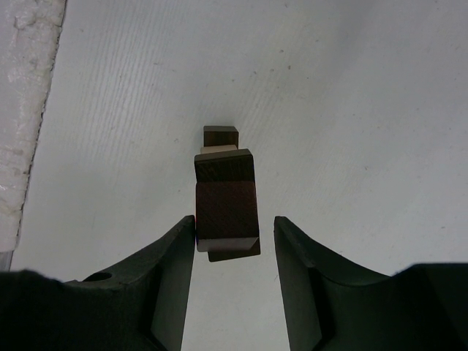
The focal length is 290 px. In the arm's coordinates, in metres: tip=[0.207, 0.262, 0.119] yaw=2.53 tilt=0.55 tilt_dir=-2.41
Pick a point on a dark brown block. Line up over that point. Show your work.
Dark brown block: pixel (216, 135)
Where the gripper would land: (237, 214)
Offset right in the image ≈ -0.004 m
Offset up in the image ≈ 0.021 m
Image right, in the arm's axes = (cos(yaw), sin(yaw)) = (cos(2.53), sin(2.53)) = (-0.819, 0.574)
Image up, in the arm's axes = (-sin(yaw), cos(yaw)) = (-0.574, -0.819)
Move = offset right × image right + offset up × image up = -0.004 × (-0.819, 0.574) + 0.021 × (-0.574, -0.819) = (-0.009, -0.019) m
Target = tip + move = (0.207, 0.262) + (-0.009, -0.019) = (0.198, 0.243) m
Distance to move = √((-0.009)² + (-0.019)²) = 0.021 m
Lined up before moving (within 0.02 m)? 0.021 ≥ 0.02, so no
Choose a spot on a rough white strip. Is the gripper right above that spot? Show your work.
Rough white strip: pixel (31, 22)
Where the gripper would land: (237, 214)
Offset right in the image ≈ -0.142 m
Offset up in the image ≈ 0.108 m
Image right, in the arm's axes = (cos(yaw), sin(yaw)) = (cos(2.53), sin(2.53)) = (-0.819, 0.574)
Image up, in the arm's axes = (-sin(yaw), cos(yaw)) = (-0.574, -0.819)
Move = offset right × image right + offset up × image up = -0.142 × (-0.819, 0.574) + 0.108 × (-0.574, -0.819) = (0.054, -0.170) m
Target = tip + move = (0.207, 0.262) + (0.054, -0.170) = (0.261, 0.092) m
Distance to move = √(0.054² + (-0.170)²) = 0.178 m
Lined up (within 0.02 m)? 0.178 ≥ 0.02, so no
